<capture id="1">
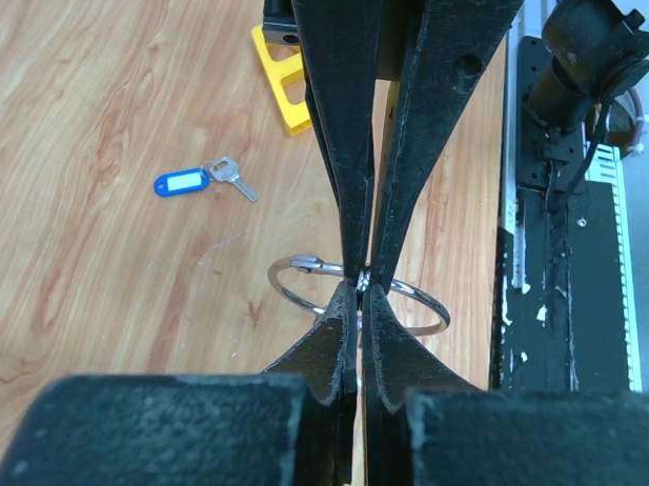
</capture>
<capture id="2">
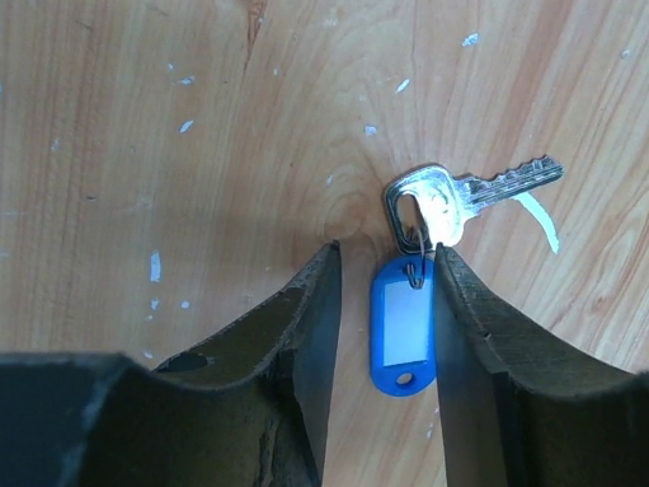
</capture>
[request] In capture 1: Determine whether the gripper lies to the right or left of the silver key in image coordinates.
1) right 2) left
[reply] 1)
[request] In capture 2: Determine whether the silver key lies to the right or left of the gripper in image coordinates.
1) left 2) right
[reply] 2)
